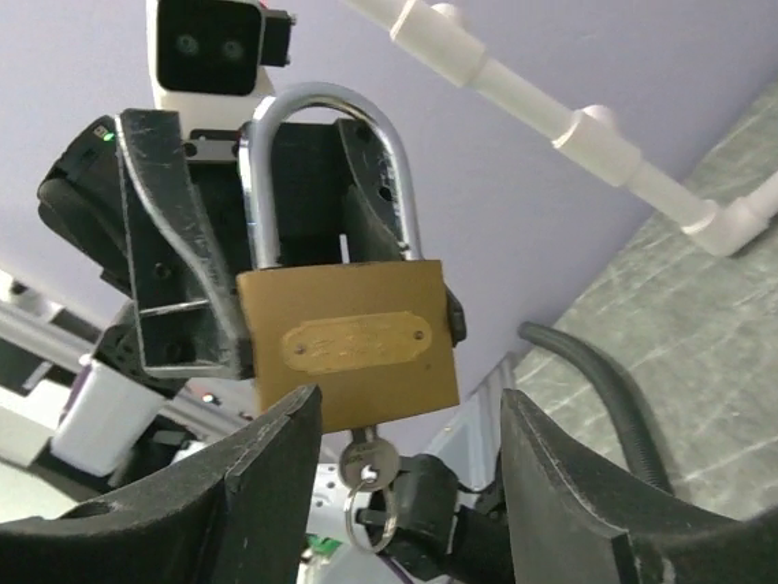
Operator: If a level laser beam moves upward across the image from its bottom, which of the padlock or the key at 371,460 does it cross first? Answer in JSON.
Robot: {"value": "the key"}
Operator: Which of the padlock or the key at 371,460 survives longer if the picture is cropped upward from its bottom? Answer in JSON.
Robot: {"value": "the padlock"}
